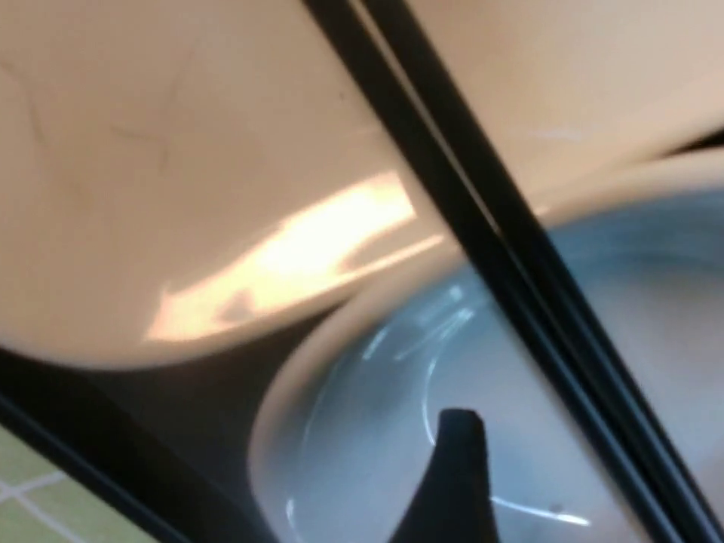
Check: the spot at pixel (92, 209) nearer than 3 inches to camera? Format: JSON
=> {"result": false}
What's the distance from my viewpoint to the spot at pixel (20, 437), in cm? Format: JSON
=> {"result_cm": 15.6}
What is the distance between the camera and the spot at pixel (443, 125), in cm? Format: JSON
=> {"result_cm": 10.5}
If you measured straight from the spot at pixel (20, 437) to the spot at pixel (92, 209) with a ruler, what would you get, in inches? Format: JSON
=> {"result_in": 3.0}
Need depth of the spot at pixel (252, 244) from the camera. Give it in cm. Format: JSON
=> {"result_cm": 10.9}
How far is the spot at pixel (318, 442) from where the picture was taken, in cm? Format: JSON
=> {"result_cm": 14.3}
